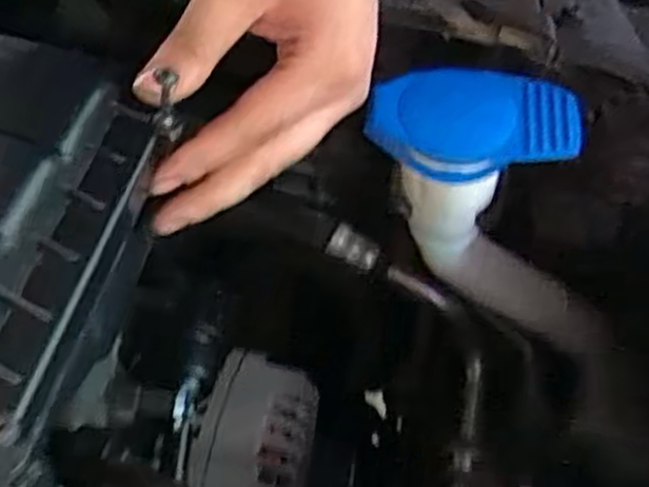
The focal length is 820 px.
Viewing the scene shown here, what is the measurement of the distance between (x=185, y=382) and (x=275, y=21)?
168 mm

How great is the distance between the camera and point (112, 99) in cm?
31.0

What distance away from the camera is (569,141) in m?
0.395

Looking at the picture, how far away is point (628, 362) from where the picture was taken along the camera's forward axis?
1.747 ft

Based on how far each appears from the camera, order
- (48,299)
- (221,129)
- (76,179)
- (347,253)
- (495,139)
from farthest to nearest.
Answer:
(347,253) > (495,139) > (221,129) > (76,179) > (48,299)

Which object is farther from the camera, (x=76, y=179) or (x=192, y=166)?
(x=192, y=166)

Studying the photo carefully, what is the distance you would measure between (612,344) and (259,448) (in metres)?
0.244

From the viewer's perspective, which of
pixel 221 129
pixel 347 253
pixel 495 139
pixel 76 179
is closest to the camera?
pixel 76 179

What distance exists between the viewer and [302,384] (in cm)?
52.2

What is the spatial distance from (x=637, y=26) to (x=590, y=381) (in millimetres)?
230

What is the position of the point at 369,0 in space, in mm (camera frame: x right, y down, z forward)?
(18, -101, 343)

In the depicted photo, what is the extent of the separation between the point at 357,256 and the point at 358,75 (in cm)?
21.9

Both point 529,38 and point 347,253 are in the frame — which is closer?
point 529,38

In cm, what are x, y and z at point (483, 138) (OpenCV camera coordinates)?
(7.7, -5.1, 40.3)

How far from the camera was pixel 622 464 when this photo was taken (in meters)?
0.494

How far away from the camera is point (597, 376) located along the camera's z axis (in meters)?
0.556

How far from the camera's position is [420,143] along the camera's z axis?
0.416 meters

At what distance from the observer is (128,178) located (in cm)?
29.7

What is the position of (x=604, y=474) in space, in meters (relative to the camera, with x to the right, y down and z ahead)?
(0.168, 0.139, 0.503)

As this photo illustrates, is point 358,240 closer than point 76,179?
No

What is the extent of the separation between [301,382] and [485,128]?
0.686 ft

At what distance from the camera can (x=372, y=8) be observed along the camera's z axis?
1.127 ft

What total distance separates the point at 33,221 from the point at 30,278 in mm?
20
